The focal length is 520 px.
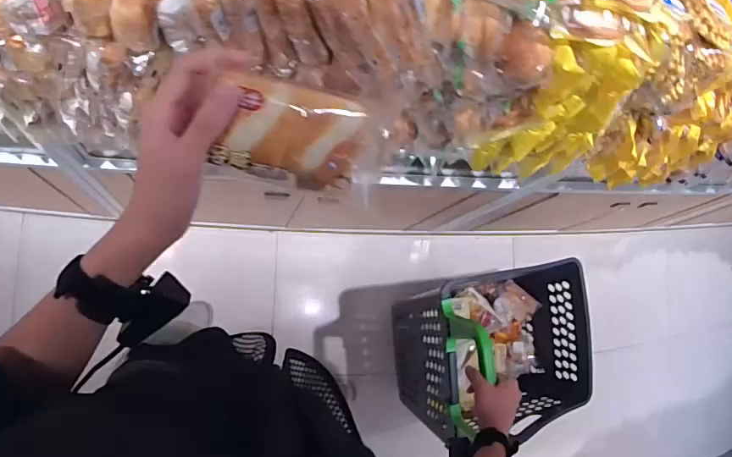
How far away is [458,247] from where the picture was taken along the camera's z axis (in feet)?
5.47

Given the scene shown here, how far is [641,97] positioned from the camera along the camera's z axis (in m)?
0.65

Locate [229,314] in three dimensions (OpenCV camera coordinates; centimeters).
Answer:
(-38.2, 25.3, 146.0)

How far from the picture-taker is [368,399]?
1.46 metres

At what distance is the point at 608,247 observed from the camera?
1912 millimetres

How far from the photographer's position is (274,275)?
148.1cm

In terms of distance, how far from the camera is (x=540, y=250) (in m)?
1.78

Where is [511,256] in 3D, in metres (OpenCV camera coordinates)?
(0.500, 0.104, 1.745)

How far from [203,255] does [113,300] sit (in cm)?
107.4

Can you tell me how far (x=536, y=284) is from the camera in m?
1.36

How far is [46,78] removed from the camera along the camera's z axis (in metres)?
0.48

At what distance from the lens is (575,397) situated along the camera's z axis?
1.20 meters

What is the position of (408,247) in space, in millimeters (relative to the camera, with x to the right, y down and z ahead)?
(133, 60, 1611)

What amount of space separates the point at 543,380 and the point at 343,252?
0.69 m

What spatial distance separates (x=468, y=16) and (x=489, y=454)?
527mm
